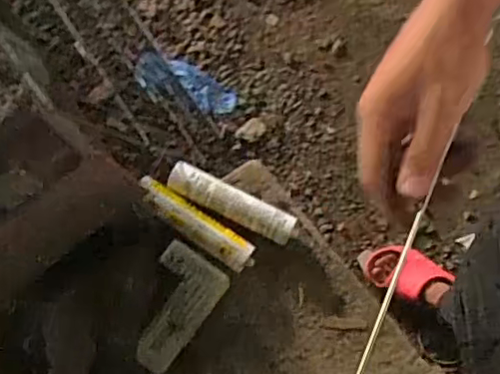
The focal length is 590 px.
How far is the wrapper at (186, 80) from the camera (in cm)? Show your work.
Edge pixels: (134, 67), (239, 104)
Physical size ≈ 26.8 cm
Apparent size = √((239 - 134)² + (104 - 67)²) = 111 px
Distance from the camera = focal length × physical size / apparent size = 590 × 26.8 / 111 = 142.5 cm
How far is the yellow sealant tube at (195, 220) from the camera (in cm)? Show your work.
Edge pixels: (140, 186), (251, 261)
Physical size ≈ 21.8 cm
Apparent size = √((251 - 140)² + (261 - 186)²) = 134 px
Distance from the camera = focal length × physical size / apparent size = 590 × 21.8 / 134 = 96.0 cm
